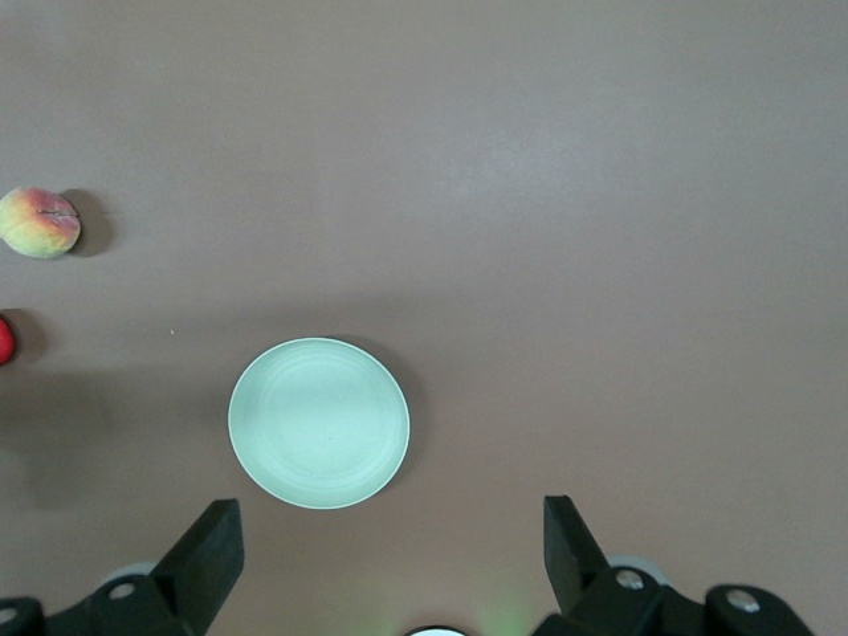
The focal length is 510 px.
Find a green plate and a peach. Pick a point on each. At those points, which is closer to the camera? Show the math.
Green plate: at (319, 414), depth ≈ 64.4 cm
Peach: at (40, 224), depth ≈ 54.8 cm
Comparison: 54.8 < 64.4
Closer: peach
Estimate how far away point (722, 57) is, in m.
0.57
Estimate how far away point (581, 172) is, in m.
0.59
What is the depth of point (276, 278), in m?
0.62
